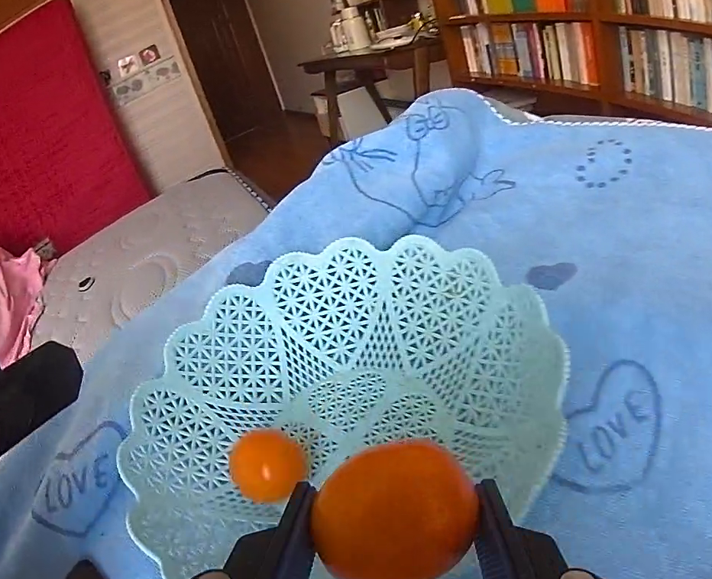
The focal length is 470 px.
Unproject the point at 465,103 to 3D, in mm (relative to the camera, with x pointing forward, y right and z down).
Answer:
(435, 104, -188)

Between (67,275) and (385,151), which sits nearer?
(385,151)

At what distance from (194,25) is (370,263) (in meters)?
5.565

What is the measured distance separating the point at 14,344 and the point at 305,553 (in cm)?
186.2

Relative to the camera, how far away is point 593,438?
0.628ft

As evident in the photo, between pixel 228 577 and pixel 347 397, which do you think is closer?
pixel 228 577

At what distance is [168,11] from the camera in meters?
2.917

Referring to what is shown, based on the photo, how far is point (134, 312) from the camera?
1.270 metres

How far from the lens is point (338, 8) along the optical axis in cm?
249.0

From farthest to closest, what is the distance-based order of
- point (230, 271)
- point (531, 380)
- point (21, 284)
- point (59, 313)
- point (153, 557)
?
point (21, 284) > point (59, 313) > point (230, 271) > point (531, 380) > point (153, 557)

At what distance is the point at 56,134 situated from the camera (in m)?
2.557

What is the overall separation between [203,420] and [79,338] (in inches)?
50.98

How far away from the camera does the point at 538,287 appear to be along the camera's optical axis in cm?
28.1

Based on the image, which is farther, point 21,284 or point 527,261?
point 21,284

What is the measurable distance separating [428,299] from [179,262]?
4.449ft

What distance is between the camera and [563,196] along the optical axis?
0.364 m

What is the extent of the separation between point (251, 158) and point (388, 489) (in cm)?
400.1

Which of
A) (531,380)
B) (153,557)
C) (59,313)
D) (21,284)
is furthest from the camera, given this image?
(21,284)

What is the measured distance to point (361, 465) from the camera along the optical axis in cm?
10.1

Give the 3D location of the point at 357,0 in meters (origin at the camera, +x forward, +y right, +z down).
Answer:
(2.369, -0.030, -1.696)

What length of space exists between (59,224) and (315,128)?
2288 mm

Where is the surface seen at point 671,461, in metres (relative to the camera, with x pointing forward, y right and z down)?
(0.168, 0.144, 0.073)

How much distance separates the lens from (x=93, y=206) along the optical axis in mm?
2833
